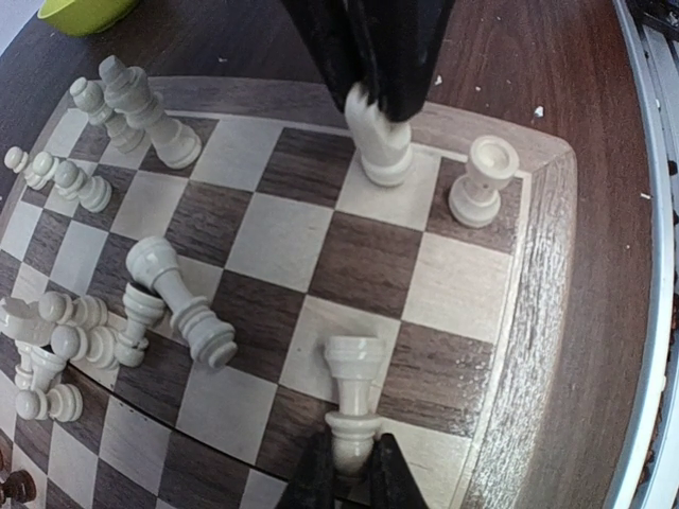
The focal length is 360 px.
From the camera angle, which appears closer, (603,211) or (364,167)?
(364,167)

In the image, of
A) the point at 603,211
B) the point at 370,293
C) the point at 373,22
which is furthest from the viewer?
the point at 603,211

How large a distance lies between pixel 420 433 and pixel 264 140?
0.381 ft

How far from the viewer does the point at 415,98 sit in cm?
8.3

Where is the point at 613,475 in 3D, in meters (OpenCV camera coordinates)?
(0.110, 0.088, 0.103)

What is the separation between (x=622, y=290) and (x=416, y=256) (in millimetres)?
98

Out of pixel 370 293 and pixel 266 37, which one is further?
pixel 266 37

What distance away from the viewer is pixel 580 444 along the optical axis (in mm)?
109

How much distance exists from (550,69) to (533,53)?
0.014 meters

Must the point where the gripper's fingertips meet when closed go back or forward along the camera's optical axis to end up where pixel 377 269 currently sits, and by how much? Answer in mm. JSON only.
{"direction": "forward", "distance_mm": 18}

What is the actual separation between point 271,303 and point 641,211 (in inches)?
6.71

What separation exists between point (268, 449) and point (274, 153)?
103 mm

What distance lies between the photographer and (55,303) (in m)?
0.093

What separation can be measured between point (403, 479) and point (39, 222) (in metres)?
0.196

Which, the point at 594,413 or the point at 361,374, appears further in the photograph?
the point at 594,413

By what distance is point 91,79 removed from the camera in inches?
7.85

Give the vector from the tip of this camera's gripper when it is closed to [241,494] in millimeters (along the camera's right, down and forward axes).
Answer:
(-36, 21, 2)

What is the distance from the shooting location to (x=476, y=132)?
0.399 ft

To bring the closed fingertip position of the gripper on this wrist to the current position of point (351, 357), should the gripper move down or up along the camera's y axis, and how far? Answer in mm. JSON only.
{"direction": "up", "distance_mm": 29}

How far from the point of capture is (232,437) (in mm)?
101

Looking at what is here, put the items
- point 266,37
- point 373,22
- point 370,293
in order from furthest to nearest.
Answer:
point 266,37, point 370,293, point 373,22

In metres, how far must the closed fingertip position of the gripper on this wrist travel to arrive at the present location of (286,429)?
0.022

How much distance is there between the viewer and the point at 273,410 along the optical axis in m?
0.102

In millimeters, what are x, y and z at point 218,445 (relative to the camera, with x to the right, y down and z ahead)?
(-42, 58, 100)

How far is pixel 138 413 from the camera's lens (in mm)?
105

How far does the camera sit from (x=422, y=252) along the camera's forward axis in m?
0.111

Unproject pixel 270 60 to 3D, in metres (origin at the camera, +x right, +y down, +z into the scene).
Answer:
(-0.045, -0.115, 0.175)
